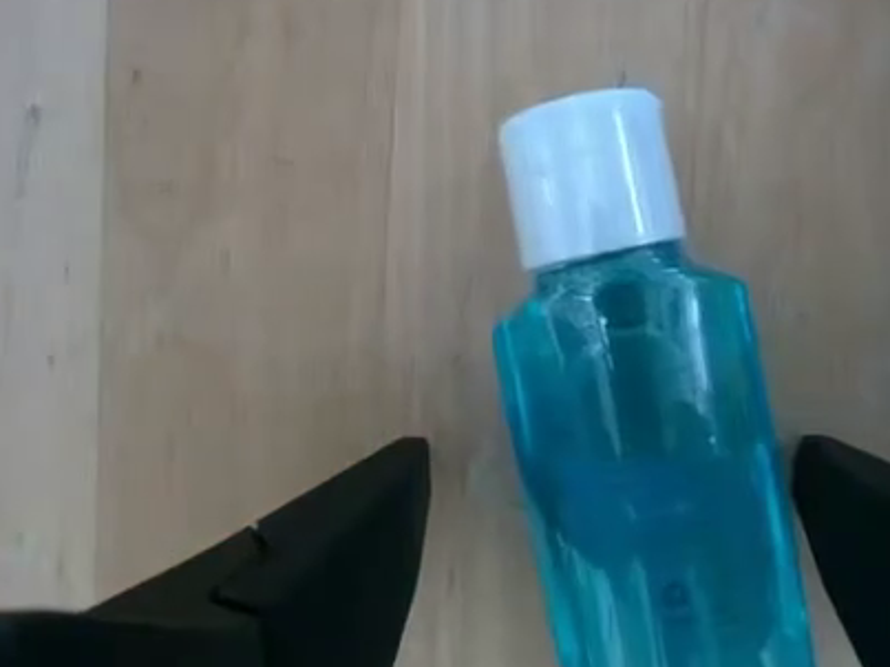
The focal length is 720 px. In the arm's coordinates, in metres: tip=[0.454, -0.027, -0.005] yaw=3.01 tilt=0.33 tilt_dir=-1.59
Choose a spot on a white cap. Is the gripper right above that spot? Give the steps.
White cap: pixel (592, 171)
Spot straight below the gripper: (612, 461)
Offset right in the picture ≈ -0.003 m
Offset up in the picture ≈ 0.041 m
Picture right, in the arm's axes = (cos(yaw), sin(yaw)) = (cos(3.01), sin(3.01)) = (-0.991, 0.131)
Picture up, in the arm's axes = (-sin(yaw), cos(yaw)) = (-0.131, -0.991)
Move = offset right · picture right + offset up · picture up = -0.003 · (-0.991, 0.131) + 0.041 · (-0.131, -0.991) = (-0.002, -0.041) m
New position = tip + move = (0.454, -0.027) + (-0.002, -0.041) = (0.452, -0.068) m
Distance to move = √((-0.002)² + (-0.041)²) = 0.041 m
Lined up (within 0.02 m)? 0.041 ≥ 0.02, so no
